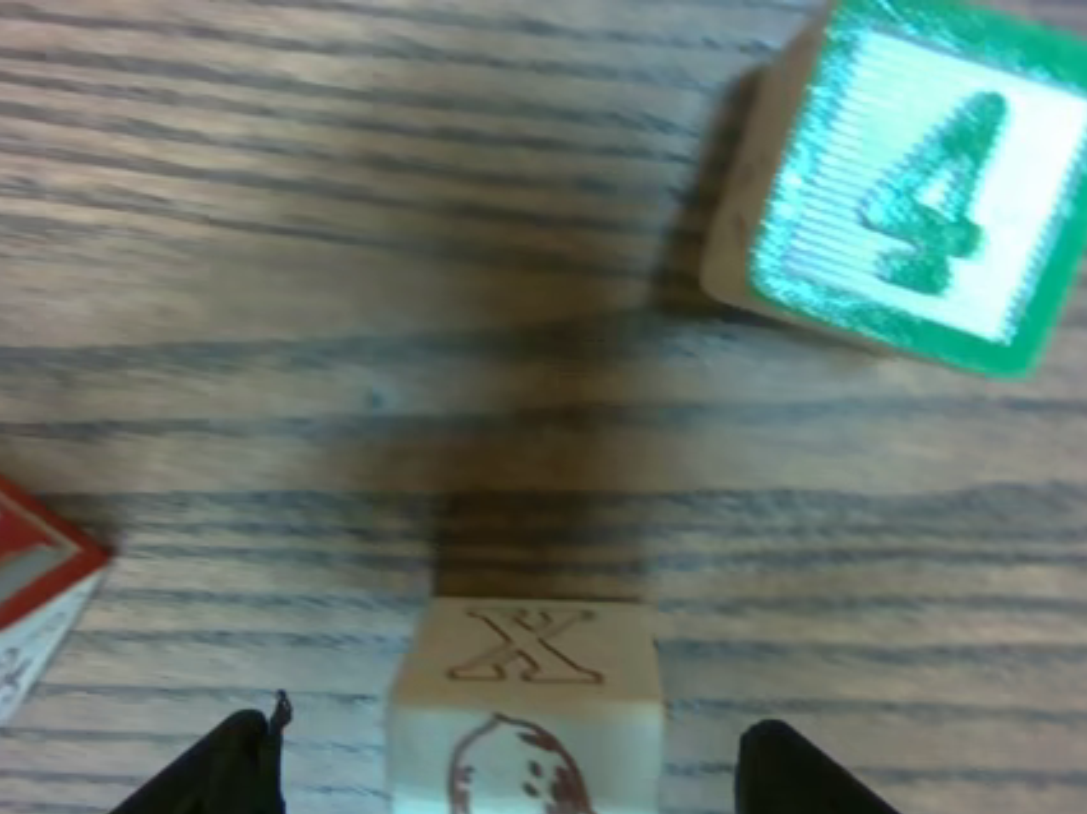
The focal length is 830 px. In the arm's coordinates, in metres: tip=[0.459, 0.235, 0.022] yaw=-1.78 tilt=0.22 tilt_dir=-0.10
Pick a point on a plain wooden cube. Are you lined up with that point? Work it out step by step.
Plain wooden cube: at (526, 718)
Going straight down, the gripper lands at: (526, 759)
Error right in the image ≈ 0.001 m
Error up in the image ≈ 0.010 m
Image right, in the arm's axes = (cos(yaw), sin(yaw)) = (cos(-1.78), sin(-1.78)) = (-0.208, -0.978)
Image up, in the arm's axes = (-sin(yaw), cos(yaw)) = (0.978, -0.208)
Move = error right × image right + error up × image up = 0.001 × (-0.208, -0.978) + 0.010 × (0.978, -0.208) = (0.010, -0.003) m
New position = tip + move = (0.459, 0.235) + (0.010, -0.003) = (0.469, 0.232) m
Distance to move = √(0.010² + (-0.003)²) = 0.010 m
Lined up (within 0.02 m)? 0.010 < 0.02, so yes
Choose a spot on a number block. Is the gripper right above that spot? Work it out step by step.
Number block: at (940, 131)
Going straight down, the gripper lands at: (526, 759)
Error right in the image ≈ 0.037 m
Error up in the image ≈ 0.067 m
Image right, in the arm's axes = (cos(yaw), sin(yaw)) = (cos(-1.78), sin(-1.78)) = (-0.208, -0.978)
Image up, in the arm's axes = (-sin(yaw), cos(yaw)) = (0.978, -0.208)
Move = error right × image right + error up × image up = 0.037 × (-0.208, -0.978) + 0.067 × (0.978, -0.208) = (0.058, -0.050) m
New position = tip + move = (0.459, 0.235) + (0.058, -0.050) = (0.517, 0.185) m
Distance to move = √(0.058² + (-0.050)²) = 0.077 m
Lined up (within 0.02 m)? 0.077 ≥ 0.02, so no
